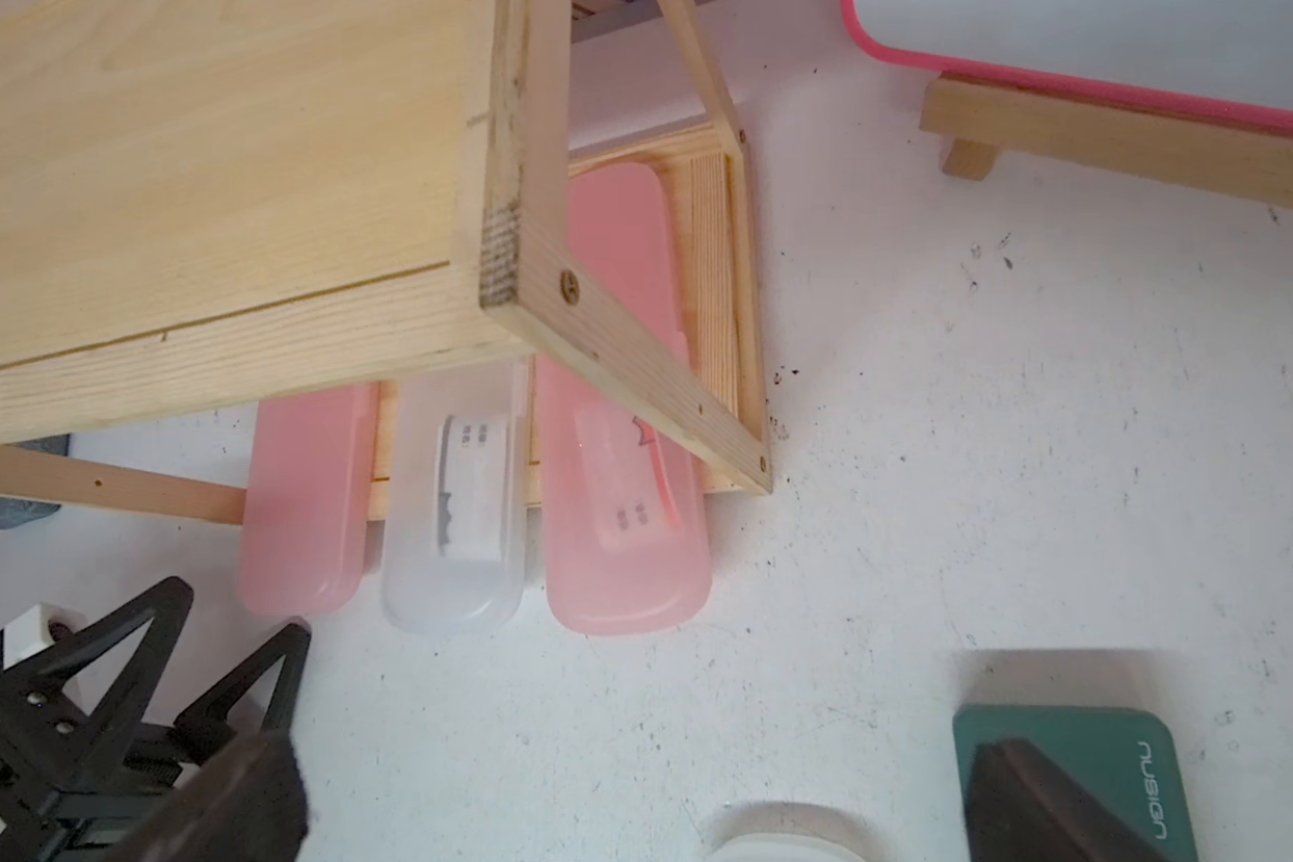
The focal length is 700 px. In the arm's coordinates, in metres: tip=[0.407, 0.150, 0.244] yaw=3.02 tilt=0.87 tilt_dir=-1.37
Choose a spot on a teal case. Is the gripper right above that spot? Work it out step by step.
Teal case: pixel (1110, 749)
Where the gripper would land: (839, 695)
Offset right in the picture: about 0.092 m
Offset up in the picture: about -0.013 m
Picture right, in the arm's axes = (cos(yaw), sin(yaw)) = (cos(3.02), sin(3.02)) = (-0.993, 0.121)
Picture up, in the arm's axes = (-sin(yaw), cos(yaw)) = (-0.121, -0.993)
Move = offset right * picture right + offset up * picture up = 0.092 * (-0.993, 0.121) + (-0.013) * (-0.121, -0.993) = (-0.090, 0.024) m
Target = tip + move = (0.407, 0.150) + (-0.090, 0.024) = (0.317, 0.174) m
Length of the move = sqrt((-0.090)^2 + 0.024^2) = 0.093 m
Lined up (within 0.02 m)? 0.093 >= 0.02, so no
